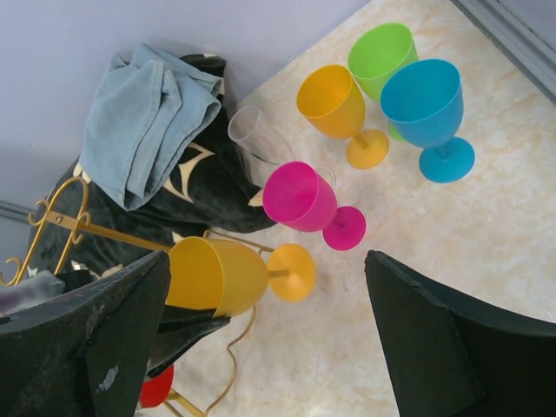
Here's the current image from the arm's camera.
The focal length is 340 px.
the surface at [390, 82] distance from lens = 397 mm
the surface at [116, 71] distance from lens = 634 mm
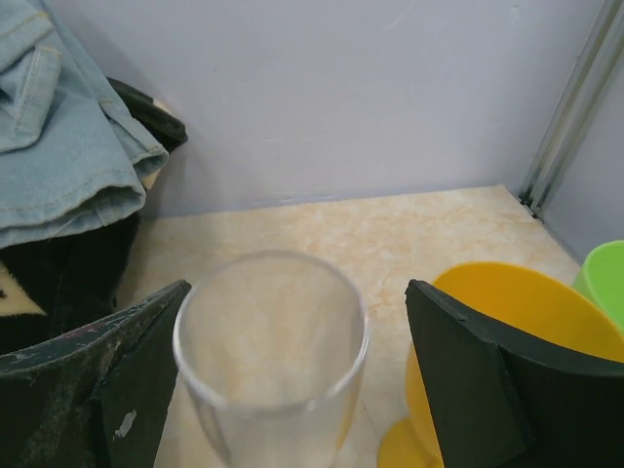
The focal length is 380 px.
the surface at [224, 247] distance from lens = 430 mm
the surface at [426, 389] distance from lens = 129 mm
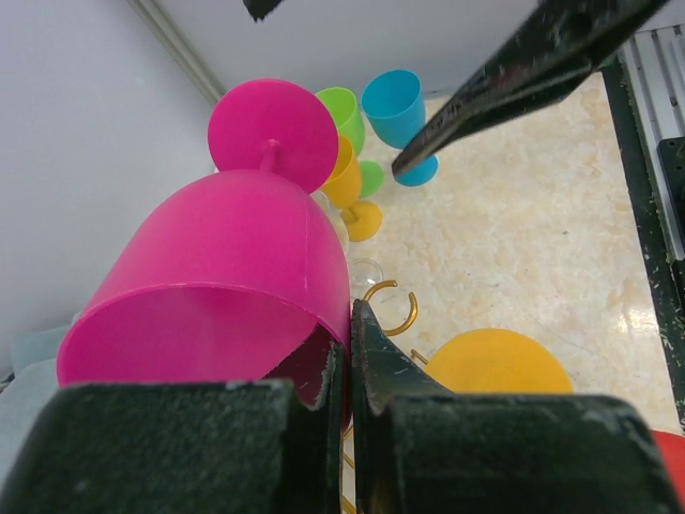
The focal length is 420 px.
the surface at [360, 132] distance from lens = 586 mm
the surface at [435, 118] distance from lens = 149 mm
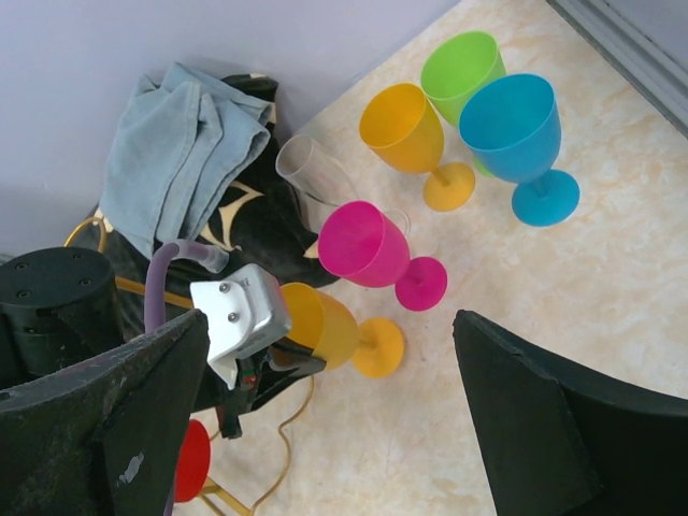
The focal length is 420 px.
the surface at [36, 112] distance from lens = 700 mm
the surface at [261, 305] distance from lens = 228 mm
